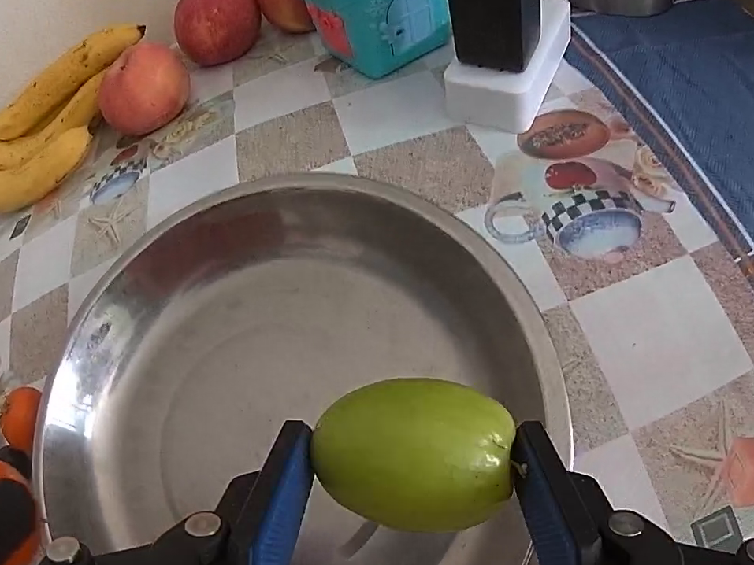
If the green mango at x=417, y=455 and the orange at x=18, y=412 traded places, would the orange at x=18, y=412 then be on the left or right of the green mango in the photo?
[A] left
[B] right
B
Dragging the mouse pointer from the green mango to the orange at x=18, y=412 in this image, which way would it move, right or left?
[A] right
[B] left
B
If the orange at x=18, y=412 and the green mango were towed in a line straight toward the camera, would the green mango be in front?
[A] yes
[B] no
A
